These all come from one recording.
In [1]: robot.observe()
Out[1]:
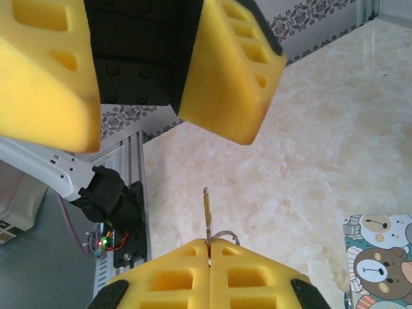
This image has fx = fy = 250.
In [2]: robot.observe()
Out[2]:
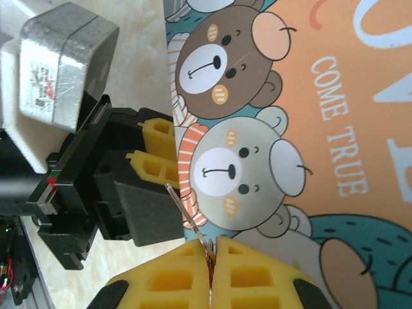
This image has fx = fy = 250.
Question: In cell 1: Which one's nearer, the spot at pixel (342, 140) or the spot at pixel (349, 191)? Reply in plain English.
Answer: The nearer one is the spot at pixel (349, 191).

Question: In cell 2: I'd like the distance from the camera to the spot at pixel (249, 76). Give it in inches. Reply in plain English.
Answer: It's roughly 3.8 in from the lens.

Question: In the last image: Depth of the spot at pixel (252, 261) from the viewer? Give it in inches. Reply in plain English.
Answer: 2.9 in from the camera.

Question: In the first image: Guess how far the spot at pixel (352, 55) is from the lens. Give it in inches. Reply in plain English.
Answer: I'd estimate 23.3 in.

